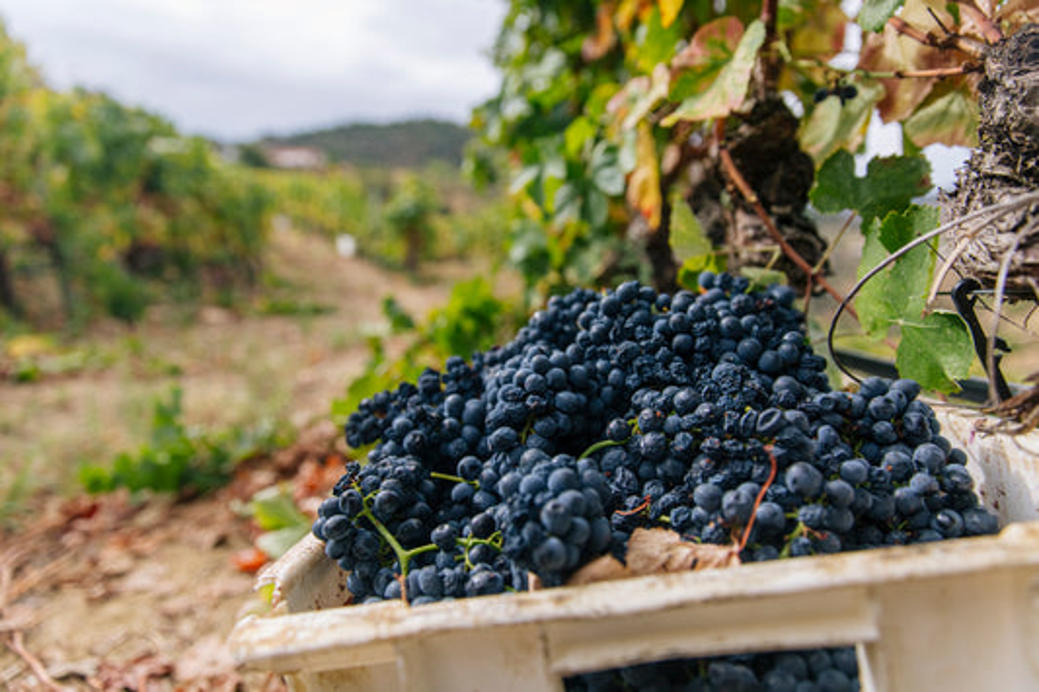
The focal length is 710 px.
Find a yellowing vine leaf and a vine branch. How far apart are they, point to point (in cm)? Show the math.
Yellowing vine leaf: at (724, 78), depth ~ 50.3 cm
Vine branch: at (769, 219), depth ~ 52.3 cm
Difference in the image plane ~ 10.4 cm
Depth difference = 52.3 - 50.3 = 2.0 cm
Total distance = sqrt(difference in the image plane**2 + depth difference**2) = sqrt(10.4**2 + 2.0**2) = 10.6 cm
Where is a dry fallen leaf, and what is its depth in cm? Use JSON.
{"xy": [655, 558], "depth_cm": 30.8}
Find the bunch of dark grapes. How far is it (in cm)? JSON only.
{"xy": [556, 517], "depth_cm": 29.1}
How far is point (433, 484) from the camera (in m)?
0.387
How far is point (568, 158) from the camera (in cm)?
75.1
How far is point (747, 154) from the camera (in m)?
0.566
